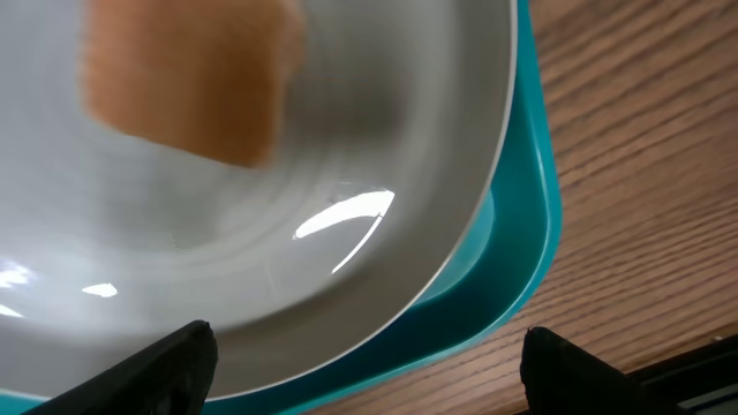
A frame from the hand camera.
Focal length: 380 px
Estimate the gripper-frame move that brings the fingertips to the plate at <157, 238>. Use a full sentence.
Seen from the gripper's frame, the fingertips reach the plate by moving 6.4 centimetres left, 1.4 centimetres up and 2.8 centimetres forward.
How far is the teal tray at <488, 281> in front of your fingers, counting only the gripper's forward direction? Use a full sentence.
The along-axis distance from the fingertips to the teal tray at <488, 281> works out to 3.9 centimetres.
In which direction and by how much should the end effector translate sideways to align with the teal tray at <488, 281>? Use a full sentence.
The sideways correction needed to align the end effector with the teal tray at <488, 281> is 4.3 centimetres right.
